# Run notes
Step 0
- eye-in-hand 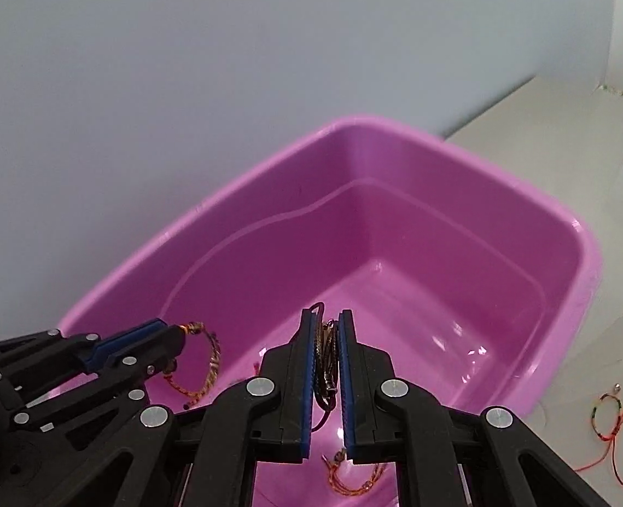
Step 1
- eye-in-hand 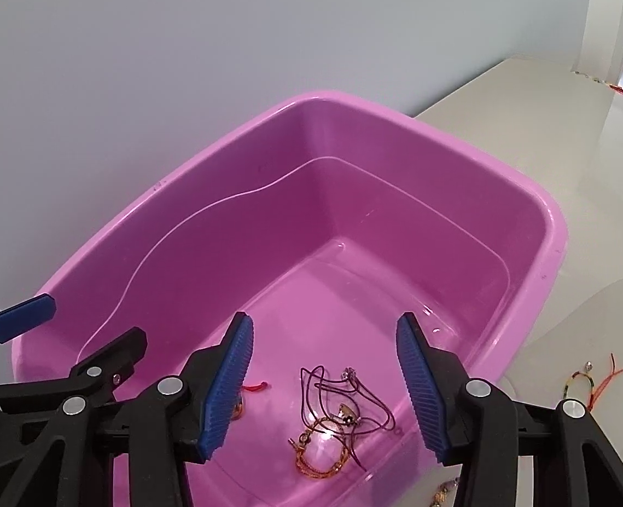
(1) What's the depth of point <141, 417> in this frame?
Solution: About 0.065 m
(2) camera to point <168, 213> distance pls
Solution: About 0.250 m
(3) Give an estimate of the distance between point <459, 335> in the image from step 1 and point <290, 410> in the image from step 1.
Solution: About 0.180 m
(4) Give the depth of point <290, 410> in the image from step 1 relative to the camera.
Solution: About 0.299 m
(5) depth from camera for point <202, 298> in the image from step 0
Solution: About 0.289 m
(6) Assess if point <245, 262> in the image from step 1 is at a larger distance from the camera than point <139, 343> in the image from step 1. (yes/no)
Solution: Yes
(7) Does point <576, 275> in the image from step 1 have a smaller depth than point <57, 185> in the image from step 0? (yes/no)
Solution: No
